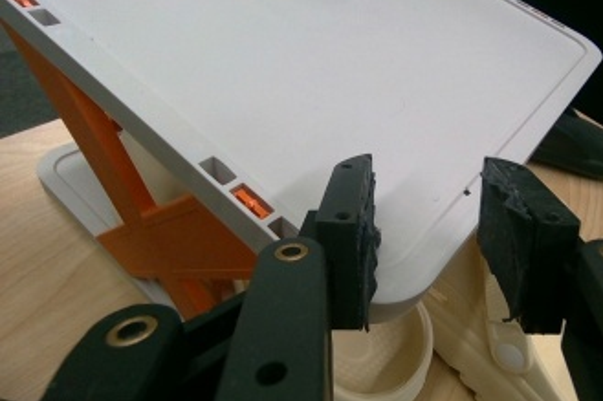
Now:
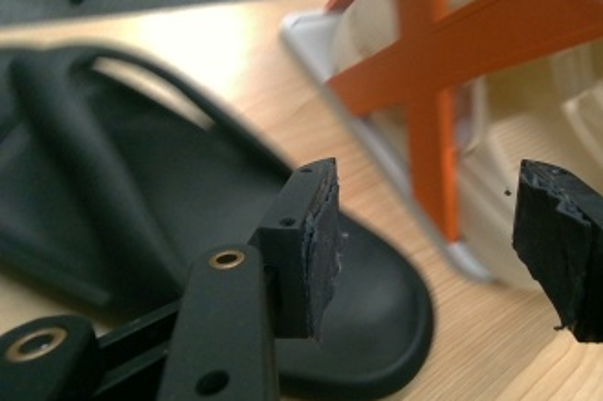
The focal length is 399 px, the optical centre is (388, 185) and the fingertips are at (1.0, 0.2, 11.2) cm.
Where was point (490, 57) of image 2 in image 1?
[199, 265]
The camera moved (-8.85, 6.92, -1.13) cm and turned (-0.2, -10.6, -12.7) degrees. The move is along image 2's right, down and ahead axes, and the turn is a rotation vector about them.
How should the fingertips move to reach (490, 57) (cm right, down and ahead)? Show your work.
In image 1: (199, 265)
Lens distortion: small
Corrected for the turn = (199, 265) rotated by (0.2, 10.6, 12.7) degrees = (271, 225)
Disparity in x = 271 − 490 = -219 px
Pixels from centre = 271 − 388 = -117 px
Depth = (focal length × move right − pixels from centre × move ahead) / disparity = (399 × (-8.85) − (-117) × (-1.13)) / (-219) = (-3531.15 − 132.21) / (-219) = -3663.36 / (-219) = 16.7 cm
Right of the camera = (x − centre x) × depth / focal length = (490 − 388) × 16.7 / 399 = 4.3 cm
Down from the camera = (y − centre y) × depth / focal length = (57 − 185) × 16.7 / 399 = -5.4 cm
From the fingertips = (right, down, depth) − fingertips = (4.3, -5.4, 16.7) − (1.0, 0.2, 11.2) = (3.3, -5.6, 5.5) cm
Between the fingers? no
